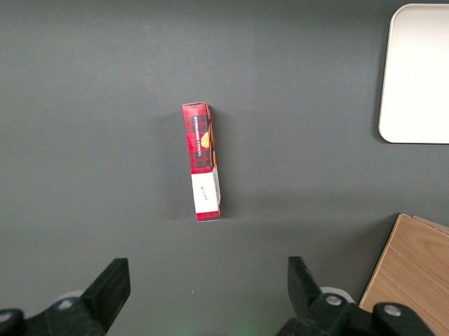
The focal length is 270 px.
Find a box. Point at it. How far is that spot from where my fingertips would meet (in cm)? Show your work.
Where the fingertips would meet: at (206, 258), depth ≈ 16.3 cm
Box: at (203, 161), depth ≈ 48.3 cm
Forward = object depth - fingertip depth = 48.3 - 16.3 = 32.0 cm
Right of the fingertips ≈ -2.9 cm
Down from the fingertips ≈ -7.1 cm
Straight-line distance = sqrt(forward^2 + right^2 + down^2) = sqrt(32.0^2 + (-2.9)^2 + (-7.1)^2) = 32.9 cm
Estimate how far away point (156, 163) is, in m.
0.582
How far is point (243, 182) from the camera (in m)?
0.591
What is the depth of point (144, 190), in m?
0.593
